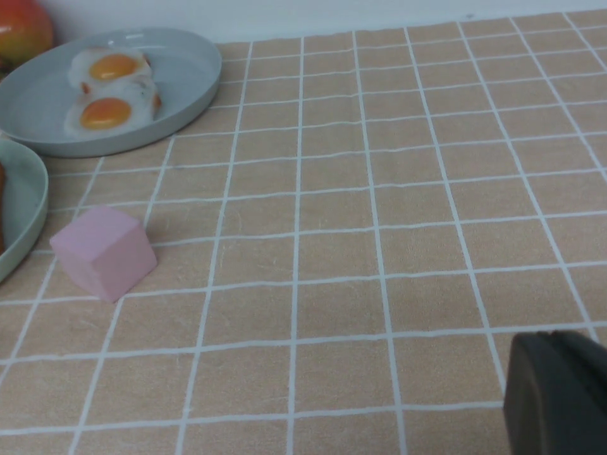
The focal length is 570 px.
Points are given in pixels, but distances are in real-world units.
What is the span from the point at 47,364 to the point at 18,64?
1.061 feet

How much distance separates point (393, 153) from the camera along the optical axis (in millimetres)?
396

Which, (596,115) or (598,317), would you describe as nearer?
(598,317)

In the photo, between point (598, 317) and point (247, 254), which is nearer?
point (598, 317)

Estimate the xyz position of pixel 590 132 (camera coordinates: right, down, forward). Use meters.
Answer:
(0.193, -0.064, 0.385)

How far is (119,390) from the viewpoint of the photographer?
0.275 meters

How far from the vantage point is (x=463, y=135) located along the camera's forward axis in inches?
15.77

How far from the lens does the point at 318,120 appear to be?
439mm

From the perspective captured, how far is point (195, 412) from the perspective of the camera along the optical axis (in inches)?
10.25

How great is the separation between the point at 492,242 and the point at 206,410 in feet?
0.581

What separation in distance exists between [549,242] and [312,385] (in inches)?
6.10

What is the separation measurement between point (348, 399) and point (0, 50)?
430 mm

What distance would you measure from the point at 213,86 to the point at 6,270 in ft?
0.685

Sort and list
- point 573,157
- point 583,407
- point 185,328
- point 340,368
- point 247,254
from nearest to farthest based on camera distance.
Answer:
point 583,407, point 340,368, point 185,328, point 247,254, point 573,157

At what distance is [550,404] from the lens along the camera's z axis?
8.7 cm

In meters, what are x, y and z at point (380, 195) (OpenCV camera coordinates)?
(0.049, -0.020, 0.362)

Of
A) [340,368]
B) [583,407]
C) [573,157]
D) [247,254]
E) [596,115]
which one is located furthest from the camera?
[596,115]

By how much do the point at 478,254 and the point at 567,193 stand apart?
0.255 ft

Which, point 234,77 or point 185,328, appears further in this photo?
point 234,77

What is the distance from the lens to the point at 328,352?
27.6 centimetres

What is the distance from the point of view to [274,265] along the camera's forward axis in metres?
0.326

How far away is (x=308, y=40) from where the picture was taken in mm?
545

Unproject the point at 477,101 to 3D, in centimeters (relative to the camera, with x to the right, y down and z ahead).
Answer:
(13.1, -9.5, 43.2)
